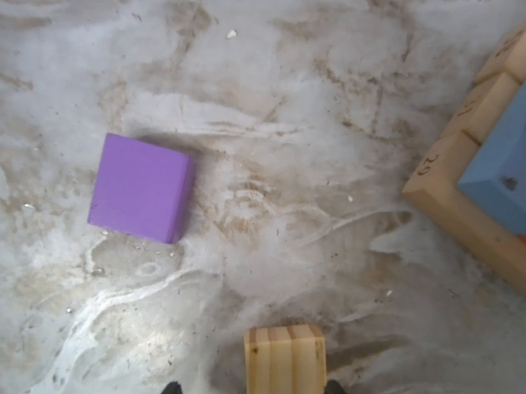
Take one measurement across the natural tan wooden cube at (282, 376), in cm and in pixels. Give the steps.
Actual size: about 2.9 cm
Opposite edges: (246, 379), (326, 374)
Size in the image = sqrt((326 - 246)^2 + (379 - 374)^2) = 80 px
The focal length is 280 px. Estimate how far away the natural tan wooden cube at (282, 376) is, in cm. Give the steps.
Depth = focal length * actual size / size in the image = 280 * 2.9 / 80 = 10.2 cm
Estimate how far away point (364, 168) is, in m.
0.114
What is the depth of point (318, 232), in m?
0.114
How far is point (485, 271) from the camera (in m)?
0.119
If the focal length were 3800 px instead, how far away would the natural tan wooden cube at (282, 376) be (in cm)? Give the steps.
Depth = focal length * actual size / size in the image = 3800 * 2.9 / 80 = 137.8 cm
